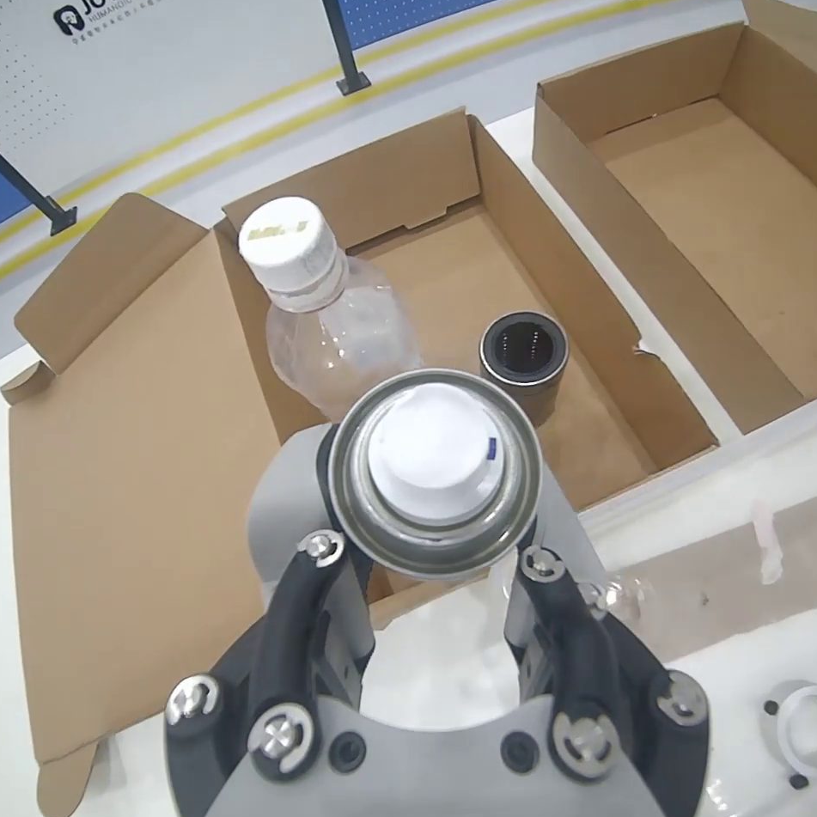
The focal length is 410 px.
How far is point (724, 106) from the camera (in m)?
0.365
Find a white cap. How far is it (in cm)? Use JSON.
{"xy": [435, 481], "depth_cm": 8.4}
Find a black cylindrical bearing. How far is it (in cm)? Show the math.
Location: (525, 350)
Endpoints: (493, 321), (558, 385)
Size in pixels = √((558 − 493)² + (385 − 321)²) = 91 px
True size ≈ 5.5 cm
Distance from the camera = focal length × true size / size in pixels = 410 × 5.5 / 91 = 24.8 cm
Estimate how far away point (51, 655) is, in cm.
27.9
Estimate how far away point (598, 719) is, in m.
0.061
